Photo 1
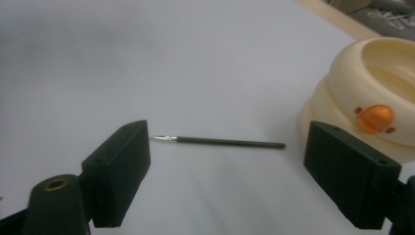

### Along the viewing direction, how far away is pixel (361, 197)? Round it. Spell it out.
three inches

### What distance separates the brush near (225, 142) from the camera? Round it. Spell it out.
nine inches

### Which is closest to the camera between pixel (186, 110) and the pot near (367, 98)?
the pot near (367, 98)

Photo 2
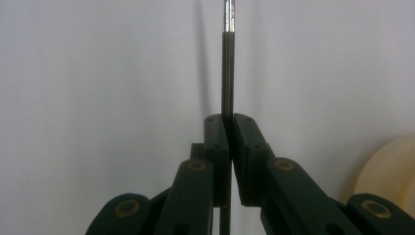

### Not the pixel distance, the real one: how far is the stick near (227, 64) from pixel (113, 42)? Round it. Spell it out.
four inches

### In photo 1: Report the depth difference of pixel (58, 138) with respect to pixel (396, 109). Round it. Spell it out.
three inches

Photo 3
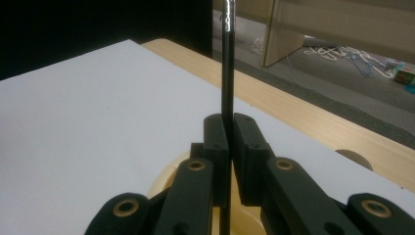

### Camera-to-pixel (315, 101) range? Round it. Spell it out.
fifty-eight inches

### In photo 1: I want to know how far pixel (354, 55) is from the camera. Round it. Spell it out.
seven inches

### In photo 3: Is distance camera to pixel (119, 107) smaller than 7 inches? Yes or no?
no

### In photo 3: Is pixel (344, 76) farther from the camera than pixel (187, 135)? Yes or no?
yes

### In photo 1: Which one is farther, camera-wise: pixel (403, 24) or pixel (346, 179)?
pixel (403, 24)

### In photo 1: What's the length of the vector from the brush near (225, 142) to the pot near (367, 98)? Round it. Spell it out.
five inches

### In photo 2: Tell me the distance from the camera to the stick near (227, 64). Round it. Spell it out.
four inches

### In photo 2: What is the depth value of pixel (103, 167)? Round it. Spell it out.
five inches

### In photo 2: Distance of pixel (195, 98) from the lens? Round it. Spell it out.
six inches

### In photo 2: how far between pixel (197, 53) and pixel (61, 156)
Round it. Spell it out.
four inches

